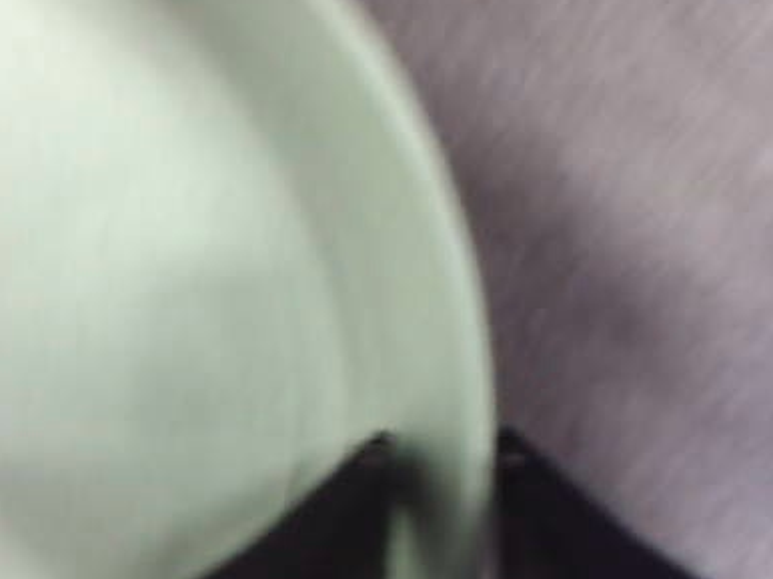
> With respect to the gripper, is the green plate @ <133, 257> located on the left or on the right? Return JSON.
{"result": "left"}
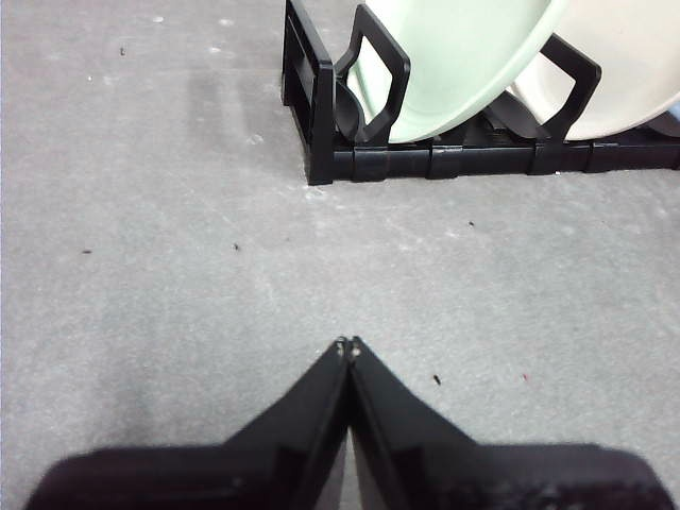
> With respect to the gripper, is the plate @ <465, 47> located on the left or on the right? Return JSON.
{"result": "right"}
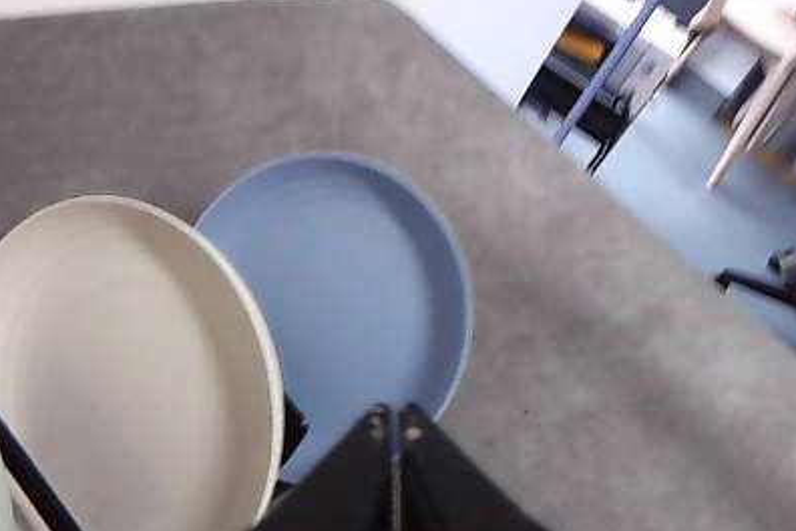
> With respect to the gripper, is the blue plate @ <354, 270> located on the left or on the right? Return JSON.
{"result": "left"}
